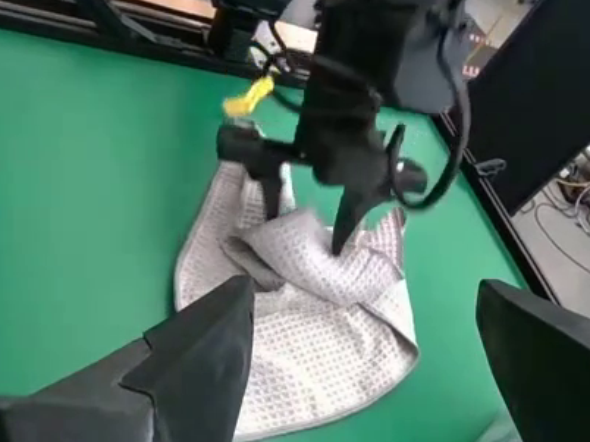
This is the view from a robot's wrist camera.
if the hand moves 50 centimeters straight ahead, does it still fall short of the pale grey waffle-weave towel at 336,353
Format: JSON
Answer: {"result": false}
